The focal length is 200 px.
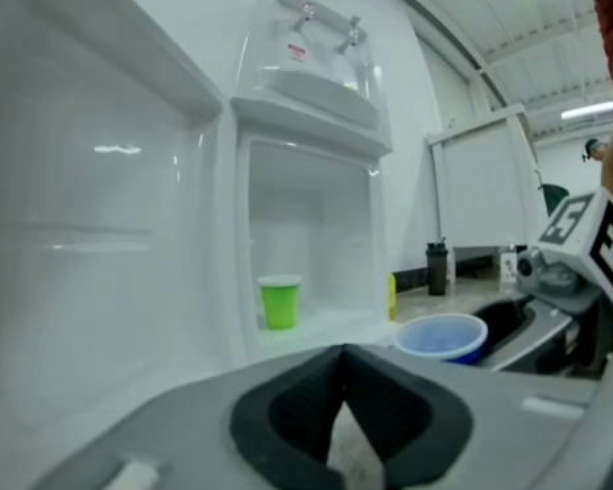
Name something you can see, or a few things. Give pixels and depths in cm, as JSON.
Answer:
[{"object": "green cup", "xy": [281, 304], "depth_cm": 30.3}]

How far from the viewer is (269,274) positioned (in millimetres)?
439

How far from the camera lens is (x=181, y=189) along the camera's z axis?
0.191 metres

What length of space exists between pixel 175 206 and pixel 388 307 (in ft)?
1.270

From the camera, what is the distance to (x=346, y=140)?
31.5 centimetres

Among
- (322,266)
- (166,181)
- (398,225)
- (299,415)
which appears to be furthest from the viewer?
(398,225)

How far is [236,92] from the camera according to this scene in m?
0.213

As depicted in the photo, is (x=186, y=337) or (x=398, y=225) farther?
(x=398, y=225)

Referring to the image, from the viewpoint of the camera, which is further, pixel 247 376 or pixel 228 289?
pixel 228 289

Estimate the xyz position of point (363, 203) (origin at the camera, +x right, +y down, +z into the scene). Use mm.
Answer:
(111, -83, 376)

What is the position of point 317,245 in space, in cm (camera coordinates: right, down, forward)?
(2.5, 0.2, 48.1)

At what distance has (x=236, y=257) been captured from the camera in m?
0.243

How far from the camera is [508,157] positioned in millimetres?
569

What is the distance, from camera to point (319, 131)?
0.287m

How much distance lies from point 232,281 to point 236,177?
13.3 centimetres

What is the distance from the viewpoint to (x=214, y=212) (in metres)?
0.209

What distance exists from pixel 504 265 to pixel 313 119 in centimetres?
87.3

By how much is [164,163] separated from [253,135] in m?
0.137
